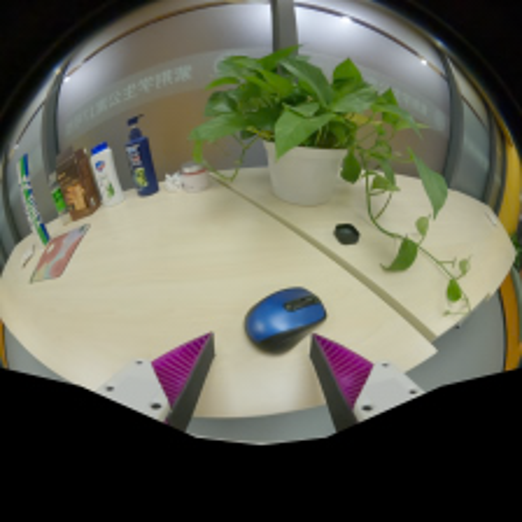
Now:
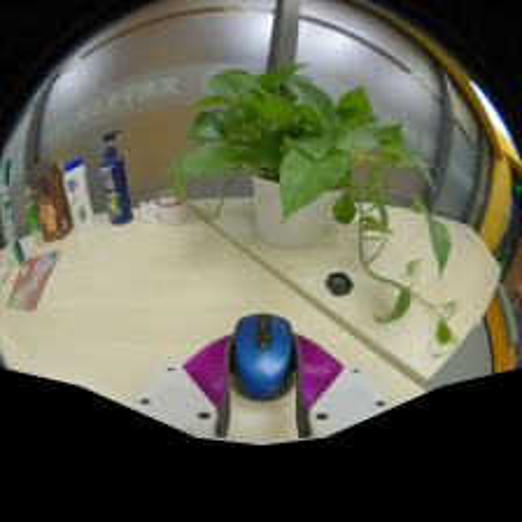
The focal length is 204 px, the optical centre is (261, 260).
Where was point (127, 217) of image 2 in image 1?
[153, 189]
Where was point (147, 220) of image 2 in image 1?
[173, 189]
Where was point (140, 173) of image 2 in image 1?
[164, 151]
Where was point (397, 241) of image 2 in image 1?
[410, 205]
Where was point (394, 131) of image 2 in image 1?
[388, 96]
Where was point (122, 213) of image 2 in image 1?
[149, 185]
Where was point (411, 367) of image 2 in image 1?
[418, 318]
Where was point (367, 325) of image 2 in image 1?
[373, 272]
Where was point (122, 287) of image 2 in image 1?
[149, 242]
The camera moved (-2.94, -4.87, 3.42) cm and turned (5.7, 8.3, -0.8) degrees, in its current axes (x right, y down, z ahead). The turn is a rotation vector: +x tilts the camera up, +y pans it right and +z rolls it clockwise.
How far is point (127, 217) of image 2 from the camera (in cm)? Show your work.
Same point in image 1: (153, 189)
Lens distortion: too large to triangulate
Estimated depth ~ 42.2 cm
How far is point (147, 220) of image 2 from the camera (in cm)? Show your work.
Same point in image 1: (173, 189)
Lens distortion: too large to triangulate
Estimated depth ~ 43.1 cm
